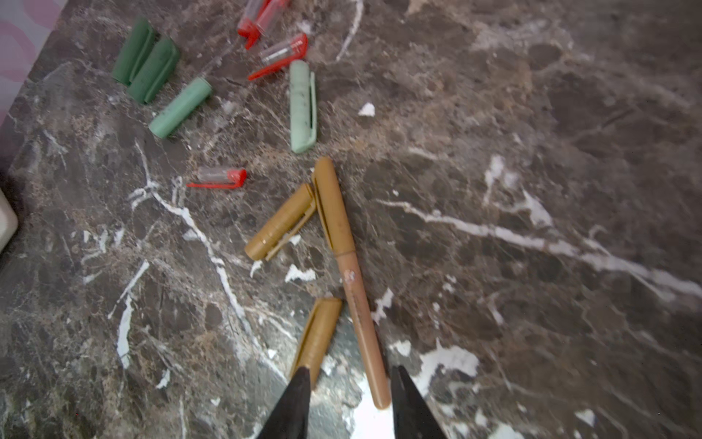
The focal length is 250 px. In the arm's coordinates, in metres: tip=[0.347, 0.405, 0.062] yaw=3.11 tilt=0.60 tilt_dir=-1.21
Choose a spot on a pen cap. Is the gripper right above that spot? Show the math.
Pen cap: at (320, 326)
Where the gripper would land: (369, 324)
Offset right in the image ≈ -0.028 m
Offset up in the image ≈ -0.003 m
Image right, in the arm's axes = (cos(yaw), sin(yaw)) = (cos(3.11), sin(3.11)) = (-1.000, 0.032)
Image up, in the arm's axes = (-sin(yaw), cos(yaw)) = (-0.032, -1.000)
Move = offset right * image right + offset up * image up = -0.028 * (-1.000, 0.032) + (-0.003) * (-0.032, -1.000) = (0.028, 0.002) m
New position = tip + move = (0.347, 0.405) + (0.028, 0.002) = (0.375, 0.407) m
Length of the move = sqrt(0.028^2 + 0.002^2) = 0.028 m
Lined up (within 0.02 m)? 0.028 >= 0.02, so no
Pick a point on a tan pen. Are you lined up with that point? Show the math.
Tan pen: at (327, 192)
Where the gripper would land: (369, 324)
Offset right in the image ≈ -0.026 m
Offset up in the image ≈ 0.071 m
Image right, in the arm's axes = (cos(yaw), sin(yaw)) = (cos(3.11), sin(3.11)) = (-1.000, 0.032)
Image up, in the arm's axes = (-sin(yaw), cos(yaw)) = (-0.032, -1.000)
Move = offset right * image right + offset up * image up = -0.026 * (-1.000, 0.032) + 0.071 * (-0.032, -1.000) = (0.024, -0.072) m
New position = tip + move = (0.347, 0.405) + (0.024, -0.072) = (0.371, 0.333) m
Length of the move = sqrt(0.024^2 + (-0.072)^2) = 0.076 m
Lined up (within 0.02 m)? 0.076 >= 0.02, so no
